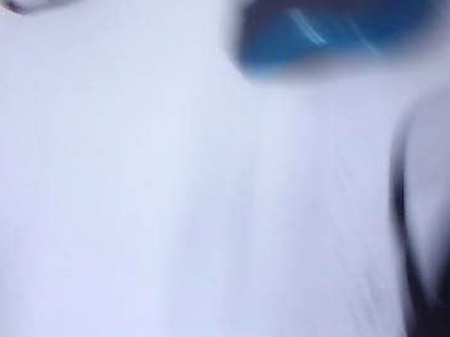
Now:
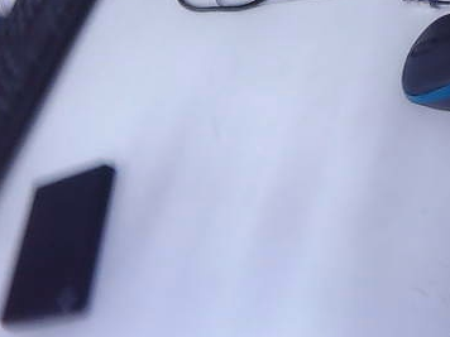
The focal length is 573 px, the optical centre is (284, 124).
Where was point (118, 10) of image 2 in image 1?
out of view
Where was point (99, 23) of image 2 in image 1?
out of view
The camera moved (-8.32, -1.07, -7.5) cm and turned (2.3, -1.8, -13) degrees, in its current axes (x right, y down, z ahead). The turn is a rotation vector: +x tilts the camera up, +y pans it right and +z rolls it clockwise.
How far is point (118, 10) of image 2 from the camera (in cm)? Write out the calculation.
Same point in image 1: out of view, so can't triangulate
Depth by eye ≈ 59.2 cm
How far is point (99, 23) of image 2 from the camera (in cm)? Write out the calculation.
Same point in image 1: out of view, so can't triangulate
Depth by eye ≈ 59.7 cm
